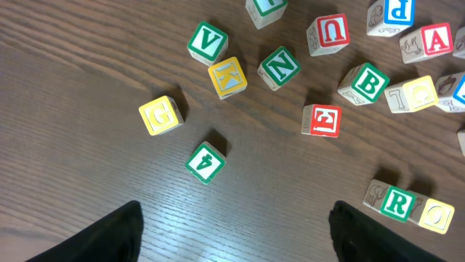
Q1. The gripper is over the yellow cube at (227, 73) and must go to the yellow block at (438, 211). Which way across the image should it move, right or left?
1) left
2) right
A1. 2

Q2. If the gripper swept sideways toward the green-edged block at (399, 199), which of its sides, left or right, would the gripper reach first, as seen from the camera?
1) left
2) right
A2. 1

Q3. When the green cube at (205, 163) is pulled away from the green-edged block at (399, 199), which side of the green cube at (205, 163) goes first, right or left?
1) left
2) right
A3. 1

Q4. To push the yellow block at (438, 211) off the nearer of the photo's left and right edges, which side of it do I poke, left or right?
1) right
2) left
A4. 2

